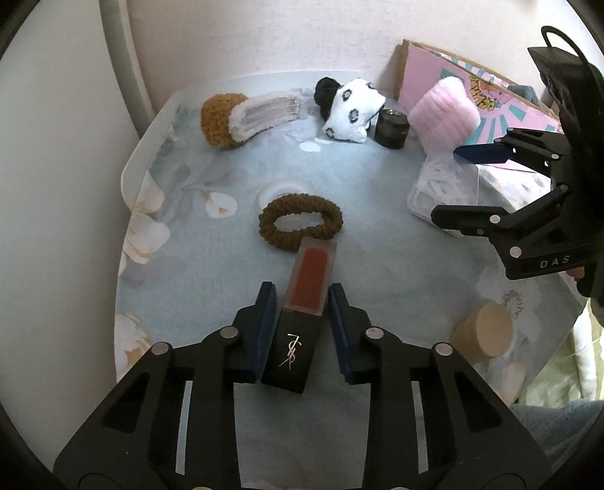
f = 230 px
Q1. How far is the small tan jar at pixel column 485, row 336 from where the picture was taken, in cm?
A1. The small tan jar at pixel column 485, row 336 sits about 9cm away.

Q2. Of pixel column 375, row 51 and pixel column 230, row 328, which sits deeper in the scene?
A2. I'd go with pixel column 375, row 51.

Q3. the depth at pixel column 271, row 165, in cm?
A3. Close to 19cm.

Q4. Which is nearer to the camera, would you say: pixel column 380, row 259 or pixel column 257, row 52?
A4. Pixel column 380, row 259 is closer to the camera.

